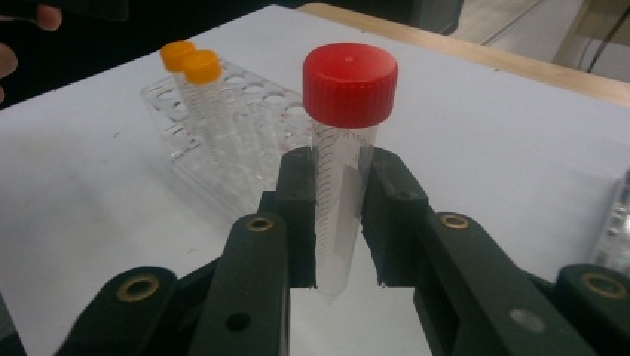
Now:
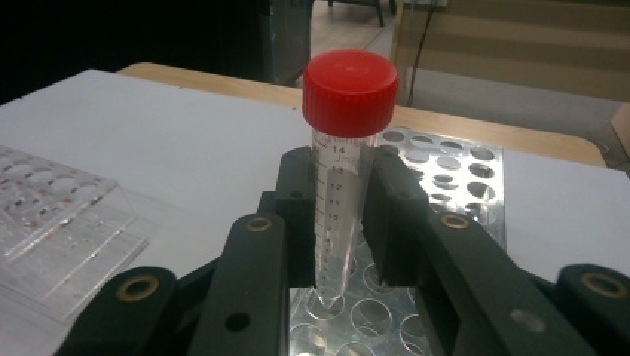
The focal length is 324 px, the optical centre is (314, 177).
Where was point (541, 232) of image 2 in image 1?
out of view
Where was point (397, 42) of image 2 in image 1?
[589, 5]
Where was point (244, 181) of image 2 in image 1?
[447, 143]
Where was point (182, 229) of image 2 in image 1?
hidden
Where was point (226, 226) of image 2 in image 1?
[433, 189]
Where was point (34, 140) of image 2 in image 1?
[234, 67]
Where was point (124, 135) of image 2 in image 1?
hidden
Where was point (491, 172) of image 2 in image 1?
out of view
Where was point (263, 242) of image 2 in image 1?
on the gripper
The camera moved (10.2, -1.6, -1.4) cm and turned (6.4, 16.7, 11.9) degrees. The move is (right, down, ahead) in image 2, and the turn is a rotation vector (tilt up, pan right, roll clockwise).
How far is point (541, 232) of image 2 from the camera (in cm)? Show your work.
In image 1: out of view, so can't triangulate
Depth by eye: about 29.2 cm
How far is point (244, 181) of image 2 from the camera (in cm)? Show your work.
In image 1: (447, 143)
Lens distortion: small
Corrected for the turn = (447, 143) rotated by (-6.4, -16.7, -11.9) degrees = (340, 165)
Shift in x = 340 - 244 = 96 px
Pixels from centre = 340 - 314 = 26 px
Depth = (focal length * move right - pixels from centre * move ahead) / shift = (324 * 10.2 - 26 * (-1.4)) / 96 = (3304.8 - (-36.4)) / 96 = 3341.2 / 96 = 34.8 cm
